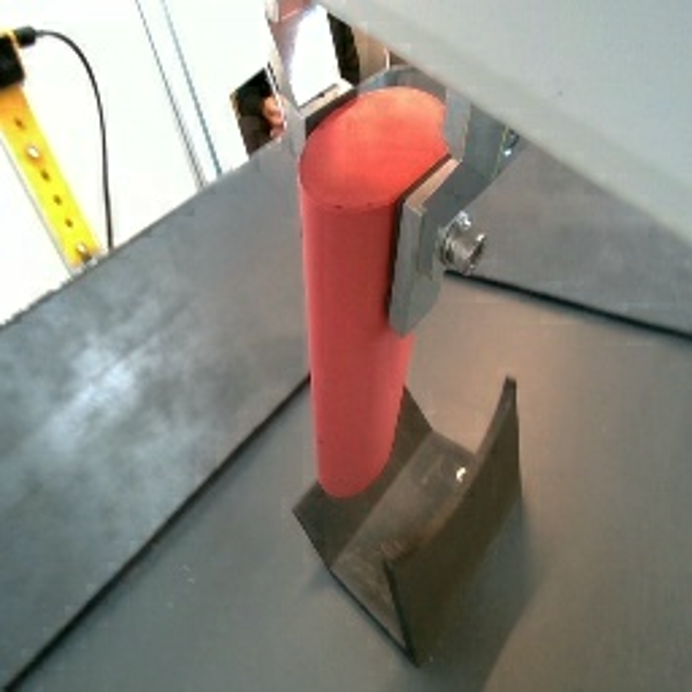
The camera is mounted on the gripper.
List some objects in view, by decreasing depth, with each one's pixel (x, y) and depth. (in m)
- yellow perforated bar: [74, 239], 0.456 m
- dark metal bracket: [412, 544], 0.222 m

